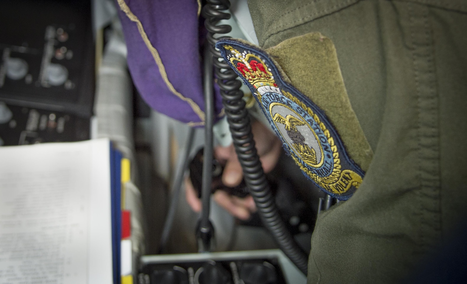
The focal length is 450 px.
The distance from pixel (2, 50) to the red tab @ (126, 224) is 0.235m.
Looking at the red tab @ (126, 224) and pixel (350, 132), the camera sits closer to pixel (350, 132).
A straight line from pixel (433, 234) to pixel (52, 152) would be 0.324m long.
When pixel (433, 234) and pixel (52, 152) are compared by distance to the camera, the closer is pixel (433, 234).
In this image, the depth of pixel (2, 50) is roughly 0.466m.
